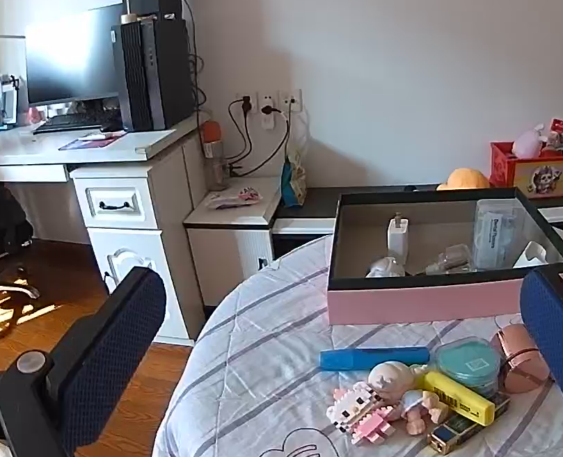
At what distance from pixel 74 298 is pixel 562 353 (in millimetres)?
2016

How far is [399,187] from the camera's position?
1.615m

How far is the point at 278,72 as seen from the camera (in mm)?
1537

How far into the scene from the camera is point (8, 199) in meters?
1.679

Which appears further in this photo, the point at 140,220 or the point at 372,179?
the point at 372,179

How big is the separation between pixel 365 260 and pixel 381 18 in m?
1.173

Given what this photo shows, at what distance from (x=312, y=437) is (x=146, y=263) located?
3.693 ft

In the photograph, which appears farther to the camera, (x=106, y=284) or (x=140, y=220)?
(x=106, y=284)

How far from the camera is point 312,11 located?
141.7cm

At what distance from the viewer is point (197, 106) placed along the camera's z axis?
1.607 m

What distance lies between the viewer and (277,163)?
1.662m

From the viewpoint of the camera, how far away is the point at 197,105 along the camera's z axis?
160.9 centimetres

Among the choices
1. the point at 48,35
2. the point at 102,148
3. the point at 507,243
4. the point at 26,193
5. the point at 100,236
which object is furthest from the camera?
the point at 26,193

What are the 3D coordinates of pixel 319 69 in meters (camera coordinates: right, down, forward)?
(0.136, -0.584, 1.504)

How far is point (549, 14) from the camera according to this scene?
1.237 m

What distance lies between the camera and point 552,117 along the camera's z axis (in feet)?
4.602

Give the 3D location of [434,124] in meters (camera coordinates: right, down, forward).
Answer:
(0.577, -0.386, 1.509)

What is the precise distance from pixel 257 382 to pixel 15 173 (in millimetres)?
1330

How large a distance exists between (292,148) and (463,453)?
4.535ft

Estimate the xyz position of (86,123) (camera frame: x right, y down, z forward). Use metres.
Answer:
(-0.788, -0.381, 1.551)

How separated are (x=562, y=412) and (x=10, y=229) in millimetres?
1889

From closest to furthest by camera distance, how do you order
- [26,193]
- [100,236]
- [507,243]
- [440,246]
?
1. [507,243]
2. [440,246]
3. [100,236]
4. [26,193]

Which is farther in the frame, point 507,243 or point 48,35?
point 48,35
